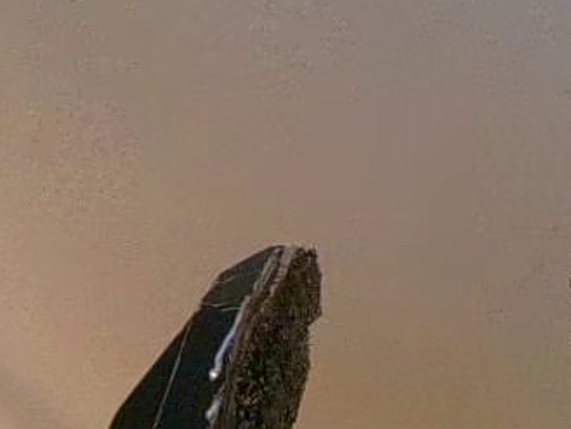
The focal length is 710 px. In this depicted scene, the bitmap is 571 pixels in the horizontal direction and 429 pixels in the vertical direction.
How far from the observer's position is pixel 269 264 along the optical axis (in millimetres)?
99

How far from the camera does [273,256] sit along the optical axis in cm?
10.1

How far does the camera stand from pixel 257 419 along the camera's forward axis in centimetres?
8.8

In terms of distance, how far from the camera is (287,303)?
0.317ft

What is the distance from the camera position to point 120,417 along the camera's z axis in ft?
0.248

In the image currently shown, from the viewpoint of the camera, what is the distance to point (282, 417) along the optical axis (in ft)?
0.325

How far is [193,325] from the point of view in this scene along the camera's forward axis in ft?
0.282

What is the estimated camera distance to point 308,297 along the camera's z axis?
110mm
